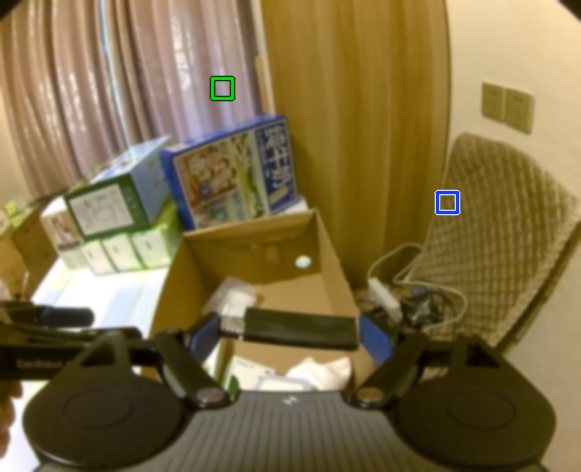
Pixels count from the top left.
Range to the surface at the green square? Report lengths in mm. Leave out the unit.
1231
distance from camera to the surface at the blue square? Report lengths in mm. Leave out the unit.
648
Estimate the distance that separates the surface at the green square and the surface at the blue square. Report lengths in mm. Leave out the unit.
1226
